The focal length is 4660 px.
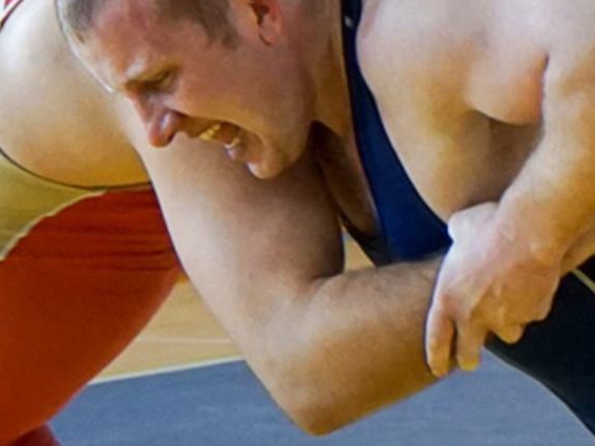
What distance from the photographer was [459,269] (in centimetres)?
395

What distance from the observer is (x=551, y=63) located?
378 cm

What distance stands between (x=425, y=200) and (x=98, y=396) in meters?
9.71

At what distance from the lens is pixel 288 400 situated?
4.23m

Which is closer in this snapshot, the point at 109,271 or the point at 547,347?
the point at 547,347

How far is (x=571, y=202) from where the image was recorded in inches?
152

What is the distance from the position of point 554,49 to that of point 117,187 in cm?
118

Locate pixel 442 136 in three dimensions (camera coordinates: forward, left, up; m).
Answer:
(4.01, -0.12, 0.07)

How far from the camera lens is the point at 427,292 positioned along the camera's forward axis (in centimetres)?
407

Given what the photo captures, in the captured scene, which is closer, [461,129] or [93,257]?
[461,129]

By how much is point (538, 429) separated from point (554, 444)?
1.67 feet

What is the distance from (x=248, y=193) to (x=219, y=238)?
0.19ft

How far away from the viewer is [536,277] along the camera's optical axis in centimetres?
392

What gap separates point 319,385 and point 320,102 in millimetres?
306

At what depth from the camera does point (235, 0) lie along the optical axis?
4142 millimetres

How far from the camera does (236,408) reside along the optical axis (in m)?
13.4

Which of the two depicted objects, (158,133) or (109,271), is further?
(109,271)

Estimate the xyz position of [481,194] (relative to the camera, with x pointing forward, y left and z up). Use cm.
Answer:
(408, -16, 2)

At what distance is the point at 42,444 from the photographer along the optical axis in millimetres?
5563

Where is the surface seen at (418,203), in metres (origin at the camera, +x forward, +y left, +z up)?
(4.23, -0.11, 0.02)

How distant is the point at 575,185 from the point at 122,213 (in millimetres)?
1211
